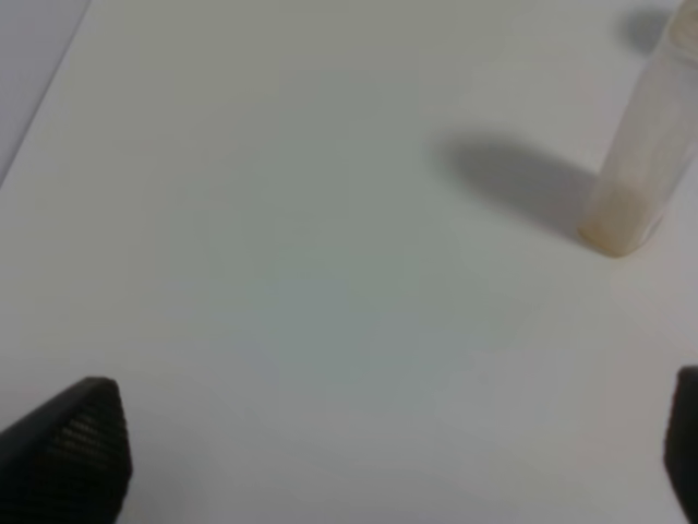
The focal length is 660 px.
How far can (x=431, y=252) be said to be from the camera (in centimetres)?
42.2

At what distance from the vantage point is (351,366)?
0.369 meters

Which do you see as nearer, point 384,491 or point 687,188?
point 384,491

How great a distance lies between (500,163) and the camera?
0.474 metres

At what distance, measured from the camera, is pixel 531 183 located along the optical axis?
45.9 centimetres

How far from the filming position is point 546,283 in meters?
0.403

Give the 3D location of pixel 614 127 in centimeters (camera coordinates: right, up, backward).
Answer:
(19.8, 9.7, -49.6)

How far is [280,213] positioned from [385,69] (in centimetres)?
18.2

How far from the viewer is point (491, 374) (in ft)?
1.191

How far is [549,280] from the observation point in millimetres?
405

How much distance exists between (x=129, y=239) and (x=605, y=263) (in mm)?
303

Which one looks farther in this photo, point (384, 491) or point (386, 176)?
point (386, 176)

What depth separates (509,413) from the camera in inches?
13.72

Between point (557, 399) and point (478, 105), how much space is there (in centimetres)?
25.5

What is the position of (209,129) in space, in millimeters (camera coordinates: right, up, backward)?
(-105, 98, -508)

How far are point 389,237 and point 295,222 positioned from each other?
65mm

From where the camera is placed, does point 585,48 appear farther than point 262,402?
Yes

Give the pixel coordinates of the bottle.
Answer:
[645, 153]
